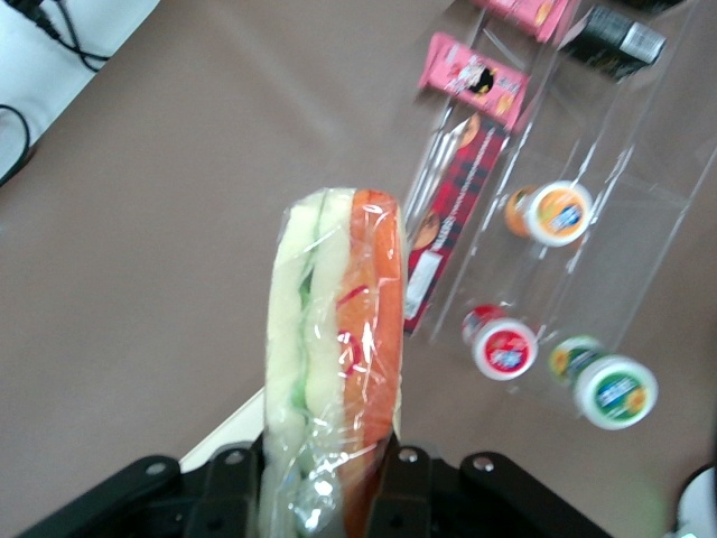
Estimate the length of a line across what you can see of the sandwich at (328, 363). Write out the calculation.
Physical size ~ 4.1 cm
Edge pixels: (266, 361), (400, 367)
Apparent size = sqrt((400 - 266)**2 + (367 - 361)**2) = 134 px
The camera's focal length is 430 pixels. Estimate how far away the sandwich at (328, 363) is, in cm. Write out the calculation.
Depth = focal length * physical size / apparent size = 430 * 4.1 / 134 = 13.2 cm
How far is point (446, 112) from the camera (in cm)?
53.3
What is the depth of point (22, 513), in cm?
65.8
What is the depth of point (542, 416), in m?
0.591
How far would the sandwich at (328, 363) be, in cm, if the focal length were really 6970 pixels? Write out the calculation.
Depth = focal length * physical size / apparent size = 6970 * 4.1 / 134 = 213.3 cm
